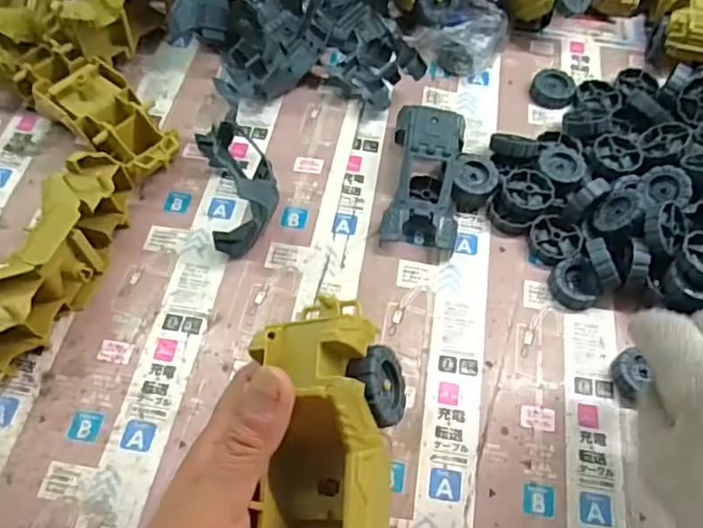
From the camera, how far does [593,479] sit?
38.4cm

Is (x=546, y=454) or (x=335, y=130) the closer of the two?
(x=546, y=454)

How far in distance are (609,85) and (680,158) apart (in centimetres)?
11.7

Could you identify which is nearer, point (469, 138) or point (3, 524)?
point (3, 524)

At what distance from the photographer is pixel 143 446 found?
39.0cm

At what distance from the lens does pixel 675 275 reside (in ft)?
1.42

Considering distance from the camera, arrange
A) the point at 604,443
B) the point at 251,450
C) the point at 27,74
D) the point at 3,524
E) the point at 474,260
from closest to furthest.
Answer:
1. the point at 251,450
2. the point at 3,524
3. the point at 604,443
4. the point at 474,260
5. the point at 27,74

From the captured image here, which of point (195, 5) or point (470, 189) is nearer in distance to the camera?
point (470, 189)

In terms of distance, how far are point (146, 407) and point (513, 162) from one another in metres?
0.34

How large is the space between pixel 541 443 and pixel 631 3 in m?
0.44

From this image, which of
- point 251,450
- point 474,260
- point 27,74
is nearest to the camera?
point 251,450

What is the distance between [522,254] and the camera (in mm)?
481

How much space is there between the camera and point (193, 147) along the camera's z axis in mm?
537

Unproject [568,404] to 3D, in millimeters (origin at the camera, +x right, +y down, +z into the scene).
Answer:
(150, 98, 414)

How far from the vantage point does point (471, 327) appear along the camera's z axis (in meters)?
0.44

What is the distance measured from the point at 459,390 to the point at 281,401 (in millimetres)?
196

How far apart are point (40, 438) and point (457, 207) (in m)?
0.35

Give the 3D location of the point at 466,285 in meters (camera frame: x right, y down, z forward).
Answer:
(0.087, 0.018, 0.464)

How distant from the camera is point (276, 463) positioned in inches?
11.31

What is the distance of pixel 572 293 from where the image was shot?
449 mm

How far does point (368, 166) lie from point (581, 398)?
24.9 cm

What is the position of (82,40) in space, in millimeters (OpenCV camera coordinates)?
(-226, -185, 547)

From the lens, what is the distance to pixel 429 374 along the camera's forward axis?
0.42 m
